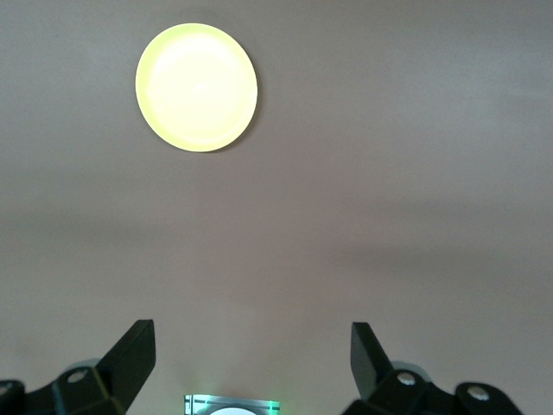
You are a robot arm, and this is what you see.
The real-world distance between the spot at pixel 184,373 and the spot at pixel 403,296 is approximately 45 cm.
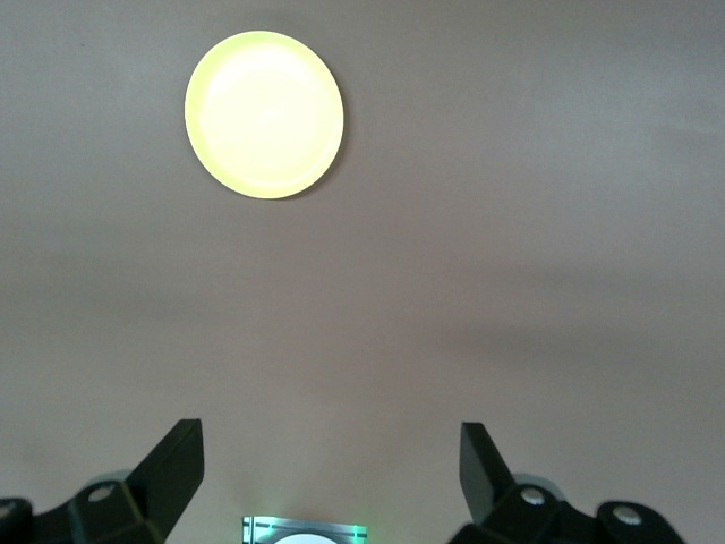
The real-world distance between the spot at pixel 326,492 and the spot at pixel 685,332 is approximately 55 cm.
